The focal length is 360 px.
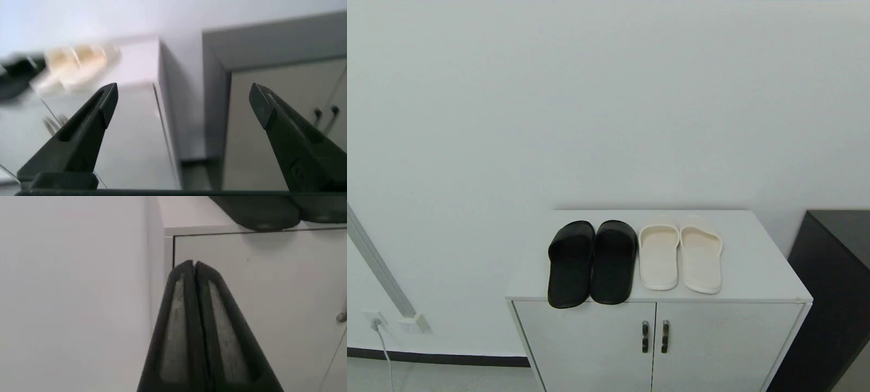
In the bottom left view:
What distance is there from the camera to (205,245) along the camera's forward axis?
37.4 cm

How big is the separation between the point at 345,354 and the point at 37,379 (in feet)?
2.376

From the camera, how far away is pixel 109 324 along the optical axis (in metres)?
0.821

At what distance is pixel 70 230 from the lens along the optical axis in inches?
26.33

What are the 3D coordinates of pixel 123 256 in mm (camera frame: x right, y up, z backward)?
(-103, 77, -717)

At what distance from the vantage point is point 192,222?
0.360 metres

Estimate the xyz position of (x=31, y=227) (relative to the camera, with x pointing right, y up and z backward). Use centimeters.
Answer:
(-26.8, 12.6, -65.3)

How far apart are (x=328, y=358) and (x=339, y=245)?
0.716 feet

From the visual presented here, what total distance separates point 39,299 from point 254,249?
528mm

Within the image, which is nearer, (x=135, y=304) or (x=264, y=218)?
(x=264, y=218)

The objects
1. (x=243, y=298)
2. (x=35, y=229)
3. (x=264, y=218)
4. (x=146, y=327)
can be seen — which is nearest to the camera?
(x=264, y=218)

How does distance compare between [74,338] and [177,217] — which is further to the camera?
[74,338]

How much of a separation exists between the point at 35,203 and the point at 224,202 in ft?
1.327

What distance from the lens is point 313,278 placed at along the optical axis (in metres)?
0.435

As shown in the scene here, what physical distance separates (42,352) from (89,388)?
0.182 metres

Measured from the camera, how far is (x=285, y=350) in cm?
52.2

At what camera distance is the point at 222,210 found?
1.262 feet

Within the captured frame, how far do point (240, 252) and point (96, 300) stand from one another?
0.461 meters

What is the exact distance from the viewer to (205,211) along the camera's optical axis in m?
0.381

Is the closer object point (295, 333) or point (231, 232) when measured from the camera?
point (231, 232)

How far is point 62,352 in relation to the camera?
0.858m

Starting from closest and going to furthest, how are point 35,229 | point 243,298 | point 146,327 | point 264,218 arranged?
point 264,218, point 243,298, point 35,229, point 146,327

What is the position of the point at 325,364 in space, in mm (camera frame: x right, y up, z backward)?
(239, -110, -561)
